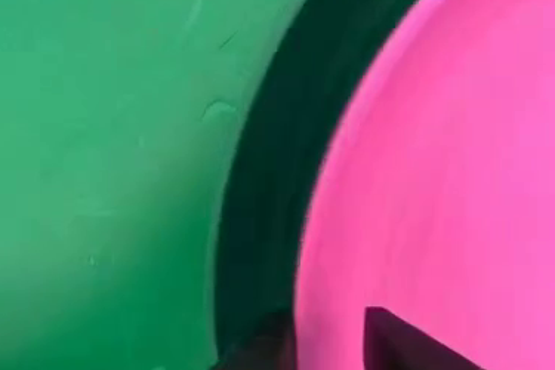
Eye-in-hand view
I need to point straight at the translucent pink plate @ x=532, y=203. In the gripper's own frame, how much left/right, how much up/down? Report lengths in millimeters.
The gripper should go 60 mm right and 23 mm up.

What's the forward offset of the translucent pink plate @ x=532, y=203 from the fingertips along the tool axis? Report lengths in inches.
Something like 1.3 in.

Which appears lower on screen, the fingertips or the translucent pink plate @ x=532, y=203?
In the image, the fingertips appear lower than the translucent pink plate @ x=532, y=203.

